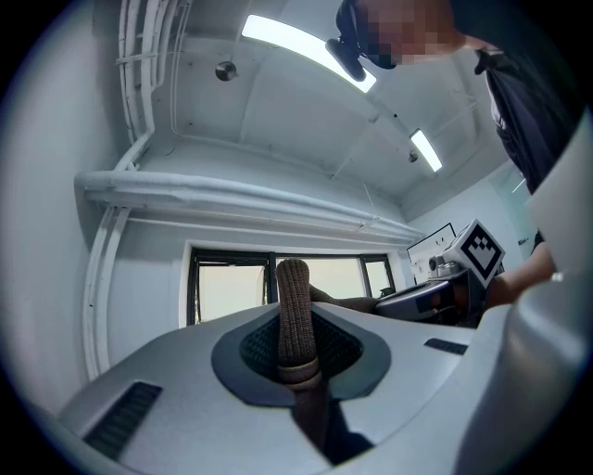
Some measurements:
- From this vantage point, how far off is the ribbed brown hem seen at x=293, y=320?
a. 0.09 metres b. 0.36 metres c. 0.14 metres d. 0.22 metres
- a.
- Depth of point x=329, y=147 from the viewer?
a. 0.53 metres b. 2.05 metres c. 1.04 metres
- b.
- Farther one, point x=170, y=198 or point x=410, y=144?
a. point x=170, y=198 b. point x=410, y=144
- b.
